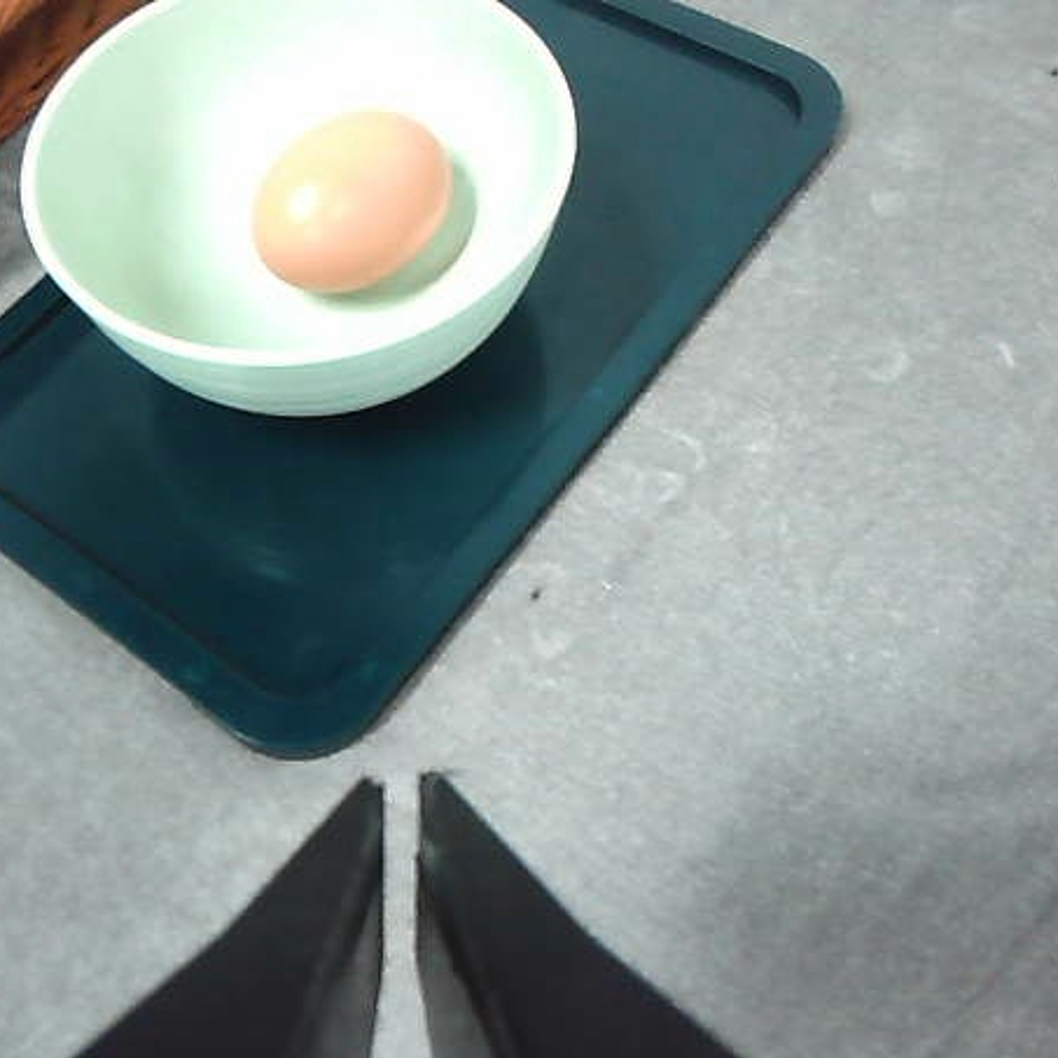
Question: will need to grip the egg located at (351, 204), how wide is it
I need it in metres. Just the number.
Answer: 0.056

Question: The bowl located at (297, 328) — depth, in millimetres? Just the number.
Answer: 299

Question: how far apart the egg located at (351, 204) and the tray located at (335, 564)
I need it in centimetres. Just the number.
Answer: 9.3

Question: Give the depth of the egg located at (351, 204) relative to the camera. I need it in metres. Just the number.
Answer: 0.273

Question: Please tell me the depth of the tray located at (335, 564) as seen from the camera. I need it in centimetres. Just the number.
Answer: 27.2

